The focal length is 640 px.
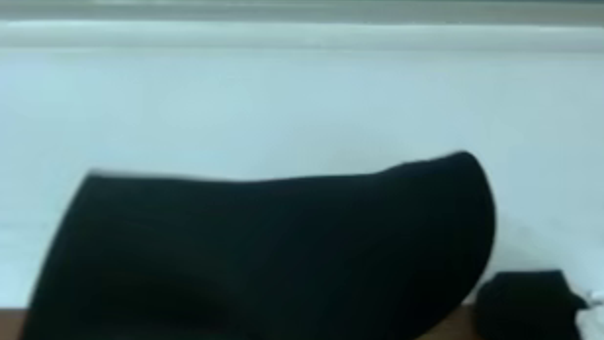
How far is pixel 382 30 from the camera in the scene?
21.18 inches

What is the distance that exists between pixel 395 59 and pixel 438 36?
0.136ft

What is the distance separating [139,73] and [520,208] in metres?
0.406

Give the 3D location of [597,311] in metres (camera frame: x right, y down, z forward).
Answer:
(0.334, 0.160, 0.689)

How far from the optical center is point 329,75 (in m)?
0.560

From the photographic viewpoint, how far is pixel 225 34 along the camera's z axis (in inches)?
21.38

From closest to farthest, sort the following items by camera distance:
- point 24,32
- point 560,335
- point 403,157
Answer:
point 24,32 → point 403,157 → point 560,335

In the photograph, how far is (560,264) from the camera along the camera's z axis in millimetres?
720

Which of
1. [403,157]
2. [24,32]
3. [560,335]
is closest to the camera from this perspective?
[24,32]

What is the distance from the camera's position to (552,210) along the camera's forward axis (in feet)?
2.167

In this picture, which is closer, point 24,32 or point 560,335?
point 24,32

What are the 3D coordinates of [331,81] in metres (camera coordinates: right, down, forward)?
(0.027, -0.079, 0.564)

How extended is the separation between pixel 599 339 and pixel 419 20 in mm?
396

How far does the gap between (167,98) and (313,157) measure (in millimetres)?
147

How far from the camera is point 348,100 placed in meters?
0.576

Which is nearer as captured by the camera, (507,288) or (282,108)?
(282,108)

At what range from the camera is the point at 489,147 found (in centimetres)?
60.8

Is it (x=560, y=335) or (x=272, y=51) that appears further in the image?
(x=560, y=335)

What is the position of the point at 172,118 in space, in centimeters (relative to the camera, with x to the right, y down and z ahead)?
(-11.6, -4.7, 59.1)

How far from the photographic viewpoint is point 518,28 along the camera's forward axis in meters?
0.535

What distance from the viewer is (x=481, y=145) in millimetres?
607

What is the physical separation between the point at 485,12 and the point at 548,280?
0.334 metres

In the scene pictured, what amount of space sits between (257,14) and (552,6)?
0.856ft
